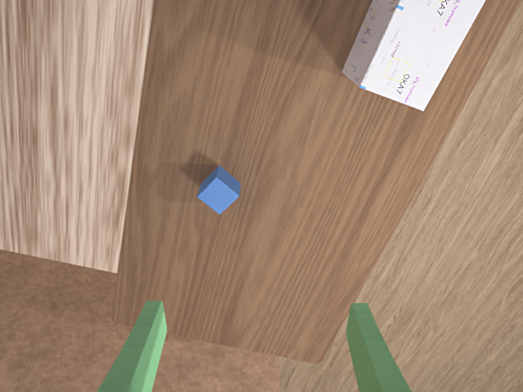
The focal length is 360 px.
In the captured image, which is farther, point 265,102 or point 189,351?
point 189,351

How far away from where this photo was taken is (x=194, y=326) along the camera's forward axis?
55.3 cm

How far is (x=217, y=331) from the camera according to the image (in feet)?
1.831

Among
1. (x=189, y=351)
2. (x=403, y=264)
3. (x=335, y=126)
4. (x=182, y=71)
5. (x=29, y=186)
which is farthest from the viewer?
(x=403, y=264)

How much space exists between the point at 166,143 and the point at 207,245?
148 millimetres

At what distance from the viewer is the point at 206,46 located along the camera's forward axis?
36.7cm

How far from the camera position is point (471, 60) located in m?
0.372

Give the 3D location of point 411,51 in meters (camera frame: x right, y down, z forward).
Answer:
(0.122, -0.117, 0.293)

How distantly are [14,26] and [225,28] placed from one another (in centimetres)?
21.0

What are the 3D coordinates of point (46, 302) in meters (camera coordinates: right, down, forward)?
(-0.490, 0.243, 0.824)

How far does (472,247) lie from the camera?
1232 mm

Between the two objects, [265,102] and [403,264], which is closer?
[265,102]

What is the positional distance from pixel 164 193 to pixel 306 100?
8.04 inches

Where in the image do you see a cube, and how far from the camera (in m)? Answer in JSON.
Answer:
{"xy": [219, 190], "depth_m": 0.405}

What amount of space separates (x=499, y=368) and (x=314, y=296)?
58.29 inches

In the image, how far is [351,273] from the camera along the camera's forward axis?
50.3cm

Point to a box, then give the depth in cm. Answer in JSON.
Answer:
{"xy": [409, 46], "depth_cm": 29.1}

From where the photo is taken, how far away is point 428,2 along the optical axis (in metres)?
0.277

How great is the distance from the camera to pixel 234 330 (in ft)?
1.825
